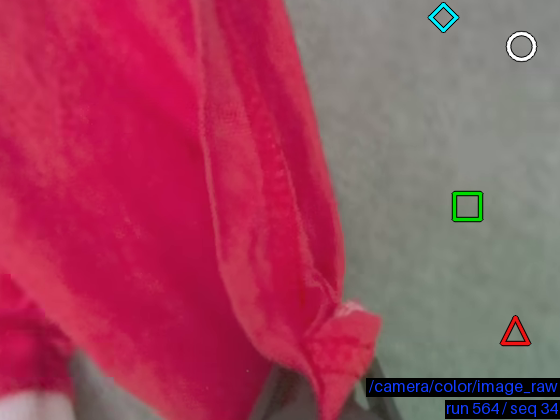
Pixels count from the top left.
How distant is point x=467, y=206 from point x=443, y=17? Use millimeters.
Around 43mm
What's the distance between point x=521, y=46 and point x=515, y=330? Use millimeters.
Around 63mm
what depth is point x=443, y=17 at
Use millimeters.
Around 120mm
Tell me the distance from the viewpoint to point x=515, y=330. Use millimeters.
Around 110mm
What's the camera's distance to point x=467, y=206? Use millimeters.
Around 114mm
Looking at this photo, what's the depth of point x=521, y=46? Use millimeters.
Around 118mm
